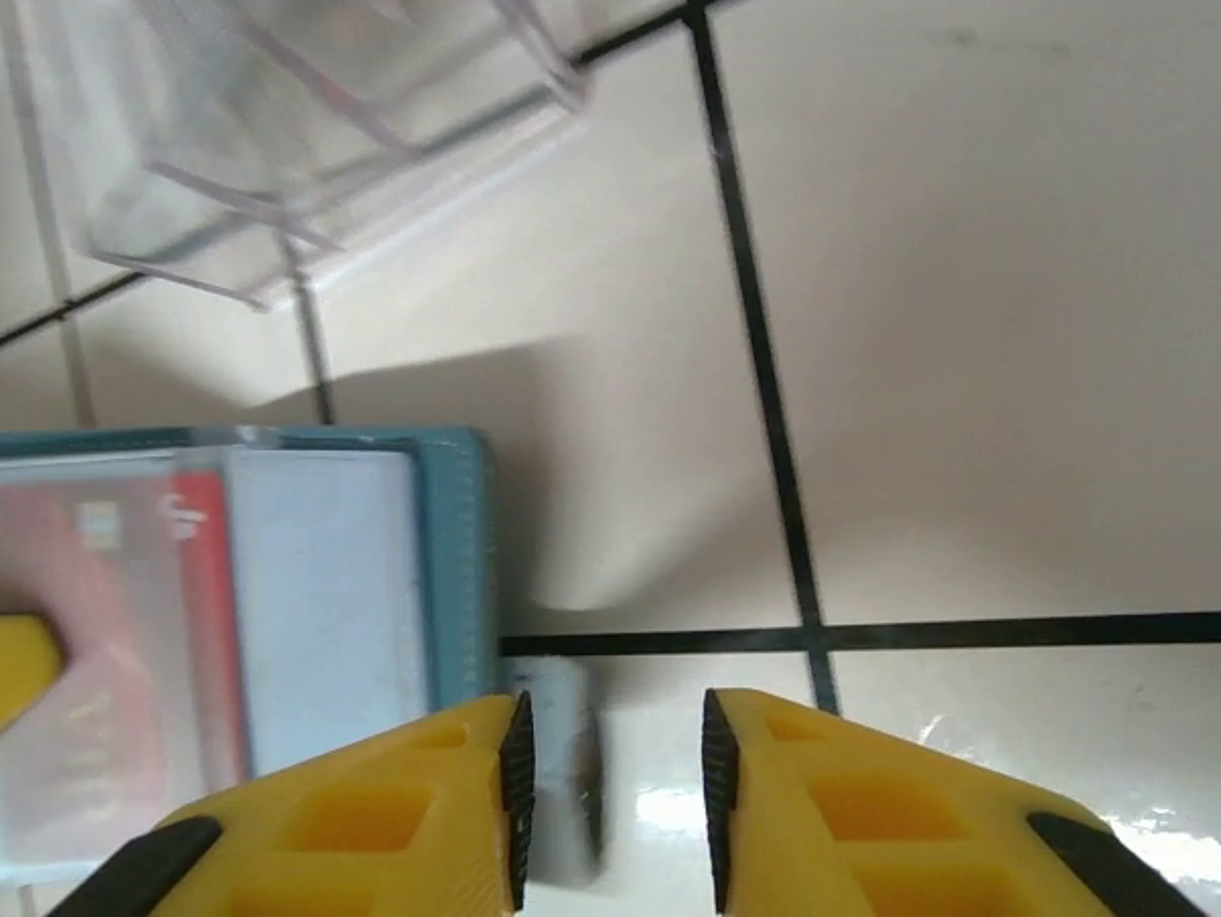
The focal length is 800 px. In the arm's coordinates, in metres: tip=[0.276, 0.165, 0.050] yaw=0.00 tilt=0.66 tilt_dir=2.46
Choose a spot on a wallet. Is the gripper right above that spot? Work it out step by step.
Wallet: at (337, 593)
Spot straight below the gripper: (752, 633)
Error right in the picture ≈ -0.074 m
Error up in the picture ≈ 0.002 m
Picture right, in the arm's axes = (cos(yaw), sin(yaw)) = (cos(0.00), sin(0.00)) = (1.000, 0.000)
Picture up, in the arm's axes = (-sin(yaw), cos(yaw)) = (0.000, 1.000)
Move = error right · picture right + error up · picture up = -0.074 · (1.000, 0.000) + 0.002 · (0.000, 1.000) = (-0.074, 0.002) m
Target = tip + move = (0.276, 0.165) + (-0.074, 0.002) = (0.202, 0.167) m
Length of the move = √((-0.074)² + 0.002²) = 0.074 m
Lined up (within 0.02 m)? 0.074 ≥ 0.02, so no
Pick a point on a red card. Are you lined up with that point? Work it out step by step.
Red card: at (94, 654)
Spot straight below the gripper: (752, 633)
Error right in the picture ≈ -0.139 m
Error up in the picture ≈ -0.016 m
Picture right, in the arm's axes = (cos(yaw), sin(yaw)) = (cos(0.00), sin(0.00)) = (1.000, 0.000)
Picture up, in the arm's axes = (-sin(yaw), cos(yaw)) = (0.000, 1.000)
Move = error right · picture right + error up · picture up = -0.139 · (1.000, 0.000) + (-0.016) · (0.000, 1.000) = (-0.139, -0.016) m
Target = tip + move = (0.276, 0.165) + (-0.139, -0.016) = (0.137, 0.149) m
Length of the move = √((-0.139)² + (-0.016)²) = 0.140 m
Lined up (within 0.02 m)? 0.140 ≥ 0.02, so no
